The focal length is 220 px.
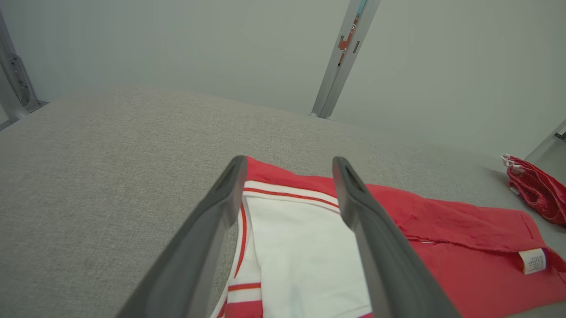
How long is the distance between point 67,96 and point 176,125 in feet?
0.677

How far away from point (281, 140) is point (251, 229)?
16.7 cm

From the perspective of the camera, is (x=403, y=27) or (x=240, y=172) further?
(x=403, y=27)

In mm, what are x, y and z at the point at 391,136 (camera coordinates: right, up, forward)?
(238, 34, 472)

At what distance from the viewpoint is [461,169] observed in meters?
0.425

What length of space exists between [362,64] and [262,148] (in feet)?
1.776

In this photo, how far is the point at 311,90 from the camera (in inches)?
28.85

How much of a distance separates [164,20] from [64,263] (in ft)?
2.155

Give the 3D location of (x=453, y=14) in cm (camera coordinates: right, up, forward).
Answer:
(49.5, 40.0, 60.0)

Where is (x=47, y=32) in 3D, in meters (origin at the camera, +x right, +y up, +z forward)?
(-0.711, 0.358, 0.597)

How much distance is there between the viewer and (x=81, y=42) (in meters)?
0.618

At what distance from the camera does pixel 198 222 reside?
0.069 m

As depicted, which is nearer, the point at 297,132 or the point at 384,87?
the point at 297,132

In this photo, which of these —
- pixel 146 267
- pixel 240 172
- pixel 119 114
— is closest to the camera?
pixel 240 172

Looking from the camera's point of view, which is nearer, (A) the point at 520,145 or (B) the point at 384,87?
(B) the point at 384,87

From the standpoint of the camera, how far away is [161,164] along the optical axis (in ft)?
0.813

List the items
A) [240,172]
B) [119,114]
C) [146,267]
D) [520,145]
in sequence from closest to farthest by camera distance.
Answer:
1. [240,172]
2. [146,267]
3. [119,114]
4. [520,145]

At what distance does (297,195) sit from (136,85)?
1.250ft

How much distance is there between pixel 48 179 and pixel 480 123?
1.198m

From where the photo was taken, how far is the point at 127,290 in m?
0.153

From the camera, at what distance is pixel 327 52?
0.661 m

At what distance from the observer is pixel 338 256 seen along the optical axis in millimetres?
197

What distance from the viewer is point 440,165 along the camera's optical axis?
40.9 centimetres
